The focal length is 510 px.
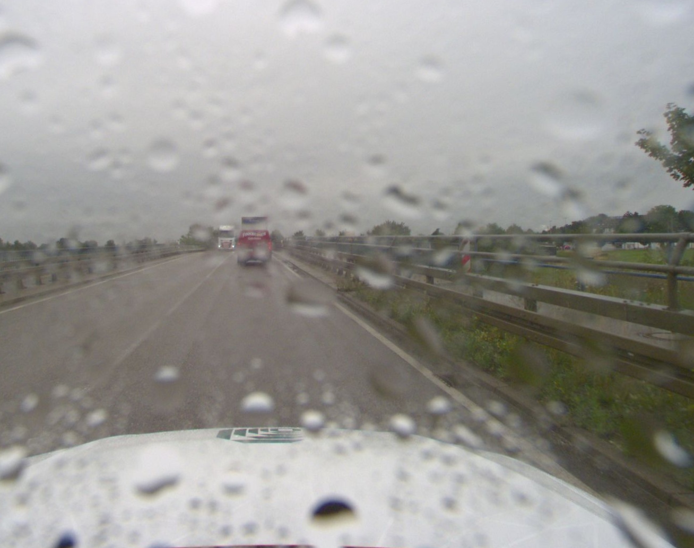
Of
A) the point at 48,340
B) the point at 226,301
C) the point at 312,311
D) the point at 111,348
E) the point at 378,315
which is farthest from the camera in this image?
the point at 226,301

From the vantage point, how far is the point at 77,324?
839 cm

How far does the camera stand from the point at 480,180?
14.2 meters

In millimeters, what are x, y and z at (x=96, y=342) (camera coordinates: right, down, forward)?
(-3643, 987, 6976)

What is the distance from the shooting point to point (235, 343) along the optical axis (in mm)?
7195

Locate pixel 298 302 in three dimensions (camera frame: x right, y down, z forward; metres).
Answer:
(-1.17, 0.63, 11.53)

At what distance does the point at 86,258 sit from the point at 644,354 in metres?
22.3

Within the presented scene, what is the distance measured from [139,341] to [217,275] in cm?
1245

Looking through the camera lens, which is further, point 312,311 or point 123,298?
point 123,298

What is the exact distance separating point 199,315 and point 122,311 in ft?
5.74

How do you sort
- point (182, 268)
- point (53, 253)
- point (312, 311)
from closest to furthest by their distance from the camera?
point (312, 311), point (53, 253), point (182, 268)

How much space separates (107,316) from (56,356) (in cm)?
324

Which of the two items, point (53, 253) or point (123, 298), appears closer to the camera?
point (123, 298)

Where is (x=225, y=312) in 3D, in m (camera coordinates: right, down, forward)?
(-2.49, 0.76, 10.05)

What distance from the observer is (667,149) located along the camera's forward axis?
1446 cm

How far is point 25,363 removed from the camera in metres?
5.60

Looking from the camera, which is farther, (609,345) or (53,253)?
(53,253)

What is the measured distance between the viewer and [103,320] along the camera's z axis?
8807 mm

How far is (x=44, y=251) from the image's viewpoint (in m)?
17.1

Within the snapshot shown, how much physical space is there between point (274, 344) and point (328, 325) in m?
1.75

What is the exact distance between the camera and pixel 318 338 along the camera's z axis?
7630 millimetres

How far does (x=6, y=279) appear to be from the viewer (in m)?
12.0

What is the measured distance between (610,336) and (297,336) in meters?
3.83
